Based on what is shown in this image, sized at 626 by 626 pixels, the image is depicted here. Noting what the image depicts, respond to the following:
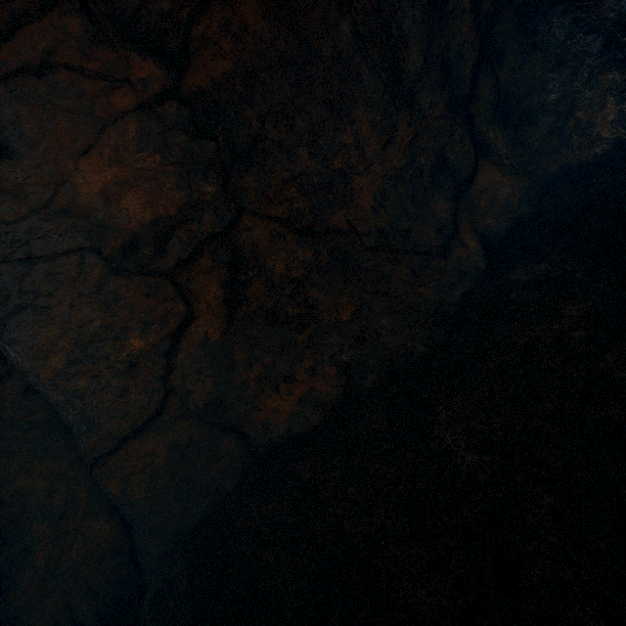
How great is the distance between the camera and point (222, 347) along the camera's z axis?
12.2 ft

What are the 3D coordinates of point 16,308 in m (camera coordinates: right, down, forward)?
(-3.02, -0.04, 3.18)

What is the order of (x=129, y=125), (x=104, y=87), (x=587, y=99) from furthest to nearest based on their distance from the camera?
(x=587, y=99) → (x=129, y=125) → (x=104, y=87)

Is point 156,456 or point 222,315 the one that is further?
point 222,315

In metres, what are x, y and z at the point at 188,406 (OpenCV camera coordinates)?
(-1.41, 1.05, 3.53)

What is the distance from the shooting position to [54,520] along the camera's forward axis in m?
3.05

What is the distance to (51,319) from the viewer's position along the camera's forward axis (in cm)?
324

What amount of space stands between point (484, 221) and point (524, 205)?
62cm

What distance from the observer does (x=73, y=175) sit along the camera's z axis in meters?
3.23

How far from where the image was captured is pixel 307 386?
371cm

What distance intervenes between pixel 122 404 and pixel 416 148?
5224mm

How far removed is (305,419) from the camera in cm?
359

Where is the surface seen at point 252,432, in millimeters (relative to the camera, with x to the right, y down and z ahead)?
(-673, 1341, 3502)

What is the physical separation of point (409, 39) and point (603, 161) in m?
3.38

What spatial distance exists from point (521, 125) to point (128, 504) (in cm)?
785

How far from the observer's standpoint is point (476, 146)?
507 cm

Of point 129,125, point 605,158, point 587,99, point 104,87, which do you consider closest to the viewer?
point 104,87

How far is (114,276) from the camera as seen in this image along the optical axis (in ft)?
10.9

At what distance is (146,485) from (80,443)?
0.88 meters

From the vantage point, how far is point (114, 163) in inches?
133

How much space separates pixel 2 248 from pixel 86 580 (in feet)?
10.5

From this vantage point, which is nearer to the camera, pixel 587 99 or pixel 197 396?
pixel 197 396

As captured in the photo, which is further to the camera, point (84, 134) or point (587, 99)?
point (587, 99)
